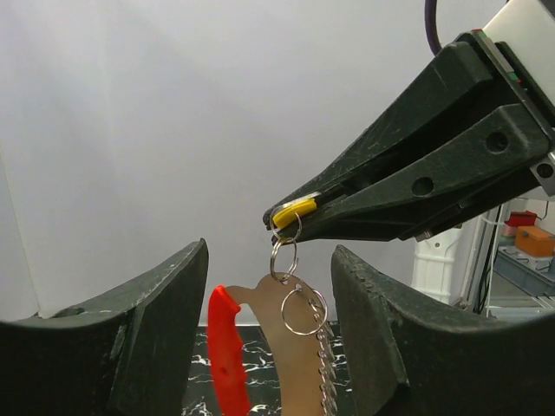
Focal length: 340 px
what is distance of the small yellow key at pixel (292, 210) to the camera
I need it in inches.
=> Approximately 7 in.
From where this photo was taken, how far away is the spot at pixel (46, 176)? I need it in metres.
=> Approximately 0.70 m.
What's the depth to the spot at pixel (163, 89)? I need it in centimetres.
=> Approximately 63 cm.
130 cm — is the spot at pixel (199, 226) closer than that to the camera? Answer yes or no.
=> Yes.
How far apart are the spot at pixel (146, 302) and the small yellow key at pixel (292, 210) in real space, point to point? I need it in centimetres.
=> Approximately 10 cm.
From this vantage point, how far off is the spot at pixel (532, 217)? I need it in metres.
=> Approximately 2.40 m.
